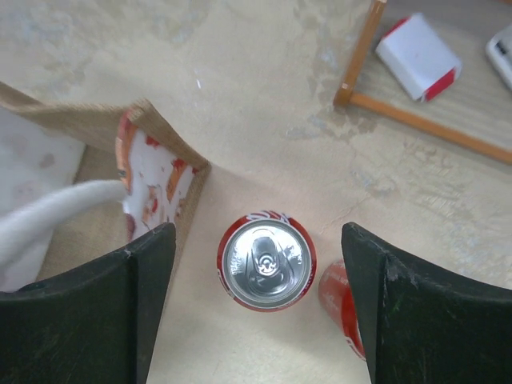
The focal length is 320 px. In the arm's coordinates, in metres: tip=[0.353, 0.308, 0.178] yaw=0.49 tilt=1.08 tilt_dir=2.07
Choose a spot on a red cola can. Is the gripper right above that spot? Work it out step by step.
Red cola can: pixel (266, 254)
Spot straight below the gripper: (260, 234)
Offset right in the image: about 0.003 m
Offset up in the image: about -0.011 m
Image right, in the arm's axes = (cos(yaw), sin(yaw)) = (cos(0.49), sin(0.49)) = (0.882, 0.471)
Image up, in the arm's axes = (-sin(yaw), cos(yaw)) = (-0.471, 0.882)
Move = offset right * image right + offset up * image up = 0.003 * (0.882, 0.471) + (-0.011) * (-0.471, 0.882) = (0.008, -0.008) m
Goal = tip + move = (0.353, 0.308) + (0.008, -0.008) = (0.361, 0.300) m
Distance to move = sqrt(0.008^2 + (-0.008)^2) = 0.011 m
Lined up (within 0.02 m)? 0.011 < 0.02, so yes
